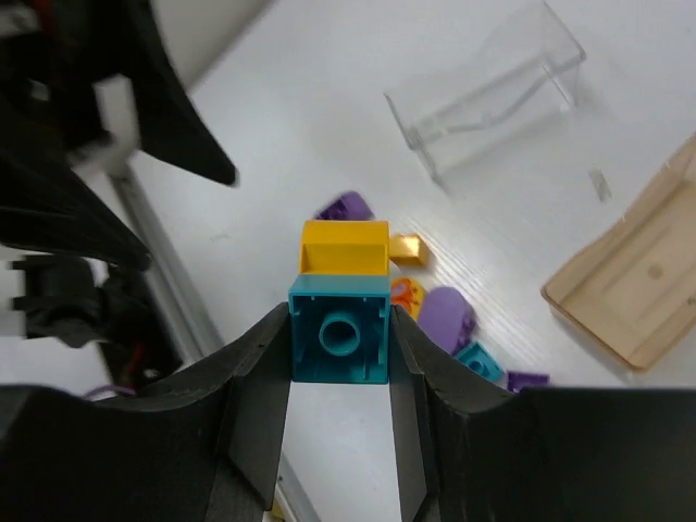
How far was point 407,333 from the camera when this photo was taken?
11.1cm

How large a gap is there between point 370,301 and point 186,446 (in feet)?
0.275

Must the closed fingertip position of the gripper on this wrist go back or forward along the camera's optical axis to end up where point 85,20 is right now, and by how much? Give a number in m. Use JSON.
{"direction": "forward", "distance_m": 0.076}

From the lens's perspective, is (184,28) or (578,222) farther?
(184,28)

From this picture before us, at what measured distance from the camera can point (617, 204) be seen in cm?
35.8

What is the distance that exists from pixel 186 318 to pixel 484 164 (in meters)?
0.389

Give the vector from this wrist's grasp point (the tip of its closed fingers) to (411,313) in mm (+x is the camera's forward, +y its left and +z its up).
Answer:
(223, -53, -30)

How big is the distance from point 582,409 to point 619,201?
0.388 meters

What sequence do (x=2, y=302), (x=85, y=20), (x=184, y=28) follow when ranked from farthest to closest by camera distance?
(x=184, y=28), (x=2, y=302), (x=85, y=20)

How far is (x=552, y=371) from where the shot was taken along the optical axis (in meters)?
0.340

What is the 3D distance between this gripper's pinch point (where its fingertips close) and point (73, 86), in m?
0.208

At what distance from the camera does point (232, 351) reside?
0.098m

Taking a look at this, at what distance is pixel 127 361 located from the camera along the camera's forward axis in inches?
20.99

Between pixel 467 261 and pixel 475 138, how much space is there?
0.131 m

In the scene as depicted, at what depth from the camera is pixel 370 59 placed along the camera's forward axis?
528 millimetres

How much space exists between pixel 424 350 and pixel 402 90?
17.62 inches

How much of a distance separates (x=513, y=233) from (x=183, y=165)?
281 mm

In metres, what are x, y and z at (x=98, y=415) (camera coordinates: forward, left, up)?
(0.042, 0.026, -0.016)

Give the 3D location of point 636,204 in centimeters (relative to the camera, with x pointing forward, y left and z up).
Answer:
(32.8, -21.7, 4.1)

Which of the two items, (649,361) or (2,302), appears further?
(2,302)

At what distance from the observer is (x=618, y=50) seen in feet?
1.304

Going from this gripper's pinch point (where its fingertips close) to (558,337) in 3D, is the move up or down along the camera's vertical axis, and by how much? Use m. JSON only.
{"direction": "down", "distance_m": 0.046}

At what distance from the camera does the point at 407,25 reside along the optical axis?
519 mm

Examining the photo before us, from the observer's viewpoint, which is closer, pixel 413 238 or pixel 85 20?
pixel 85 20

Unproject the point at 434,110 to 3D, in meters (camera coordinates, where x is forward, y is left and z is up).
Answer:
(0.464, -0.084, 0.161)

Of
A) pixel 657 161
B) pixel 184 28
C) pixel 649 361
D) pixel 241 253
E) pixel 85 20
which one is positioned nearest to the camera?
pixel 85 20

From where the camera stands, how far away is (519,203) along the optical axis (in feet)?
1.290
